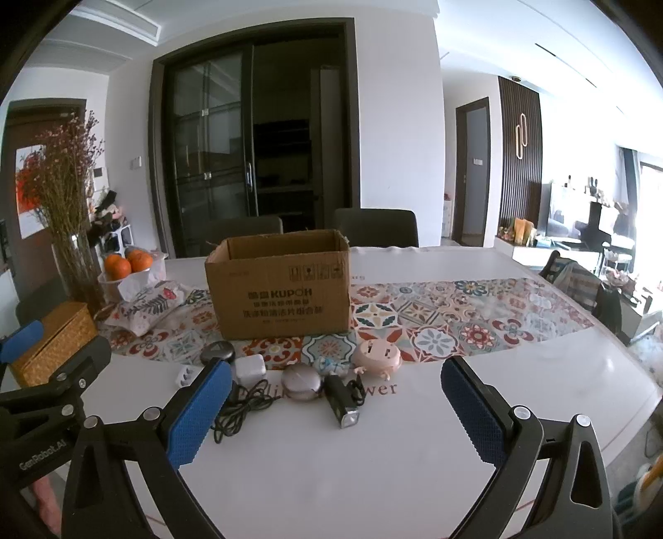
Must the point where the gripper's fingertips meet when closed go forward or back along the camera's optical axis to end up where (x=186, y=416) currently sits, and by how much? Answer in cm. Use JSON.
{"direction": "back", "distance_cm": 6.4}

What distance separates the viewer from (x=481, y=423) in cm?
6.7

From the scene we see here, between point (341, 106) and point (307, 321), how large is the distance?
1.742m

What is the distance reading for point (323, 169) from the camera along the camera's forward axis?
1.738 meters

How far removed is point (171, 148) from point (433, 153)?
6.392ft

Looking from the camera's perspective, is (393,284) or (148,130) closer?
(393,284)

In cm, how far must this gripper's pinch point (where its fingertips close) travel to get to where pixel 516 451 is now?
9.7

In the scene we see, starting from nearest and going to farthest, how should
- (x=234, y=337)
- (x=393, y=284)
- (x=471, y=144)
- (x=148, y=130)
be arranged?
1. (x=234, y=337)
2. (x=393, y=284)
3. (x=148, y=130)
4. (x=471, y=144)

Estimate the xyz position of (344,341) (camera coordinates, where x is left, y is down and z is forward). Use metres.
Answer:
(-0.016, 0.095, 0.431)

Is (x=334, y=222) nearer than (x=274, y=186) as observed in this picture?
Yes

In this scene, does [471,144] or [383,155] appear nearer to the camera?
[383,155]

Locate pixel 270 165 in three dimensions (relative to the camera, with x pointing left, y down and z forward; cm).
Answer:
(47.7, -88.5, 170.0)

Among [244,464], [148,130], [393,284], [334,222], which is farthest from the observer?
[148,130]

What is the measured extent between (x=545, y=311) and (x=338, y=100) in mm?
1814

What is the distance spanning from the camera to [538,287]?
0.577 meters

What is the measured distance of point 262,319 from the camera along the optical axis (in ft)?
1.355

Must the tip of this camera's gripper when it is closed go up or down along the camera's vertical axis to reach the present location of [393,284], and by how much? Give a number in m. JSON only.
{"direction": "up", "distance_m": 0.040}

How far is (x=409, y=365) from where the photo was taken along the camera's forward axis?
36.9cm

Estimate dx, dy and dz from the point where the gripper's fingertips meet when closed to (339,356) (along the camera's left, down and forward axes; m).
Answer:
(-0.005, 0.076, 0.267)

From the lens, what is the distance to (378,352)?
34.8cm

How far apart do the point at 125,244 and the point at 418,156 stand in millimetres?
2349

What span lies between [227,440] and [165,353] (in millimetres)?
239

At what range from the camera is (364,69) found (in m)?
1.216

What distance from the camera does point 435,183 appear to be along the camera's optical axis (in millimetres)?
1582

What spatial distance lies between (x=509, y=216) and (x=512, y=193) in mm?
276

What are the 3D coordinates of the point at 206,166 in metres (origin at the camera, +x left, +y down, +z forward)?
(0.950, -0.884, 1.571)

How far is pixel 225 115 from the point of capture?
4.642 ft
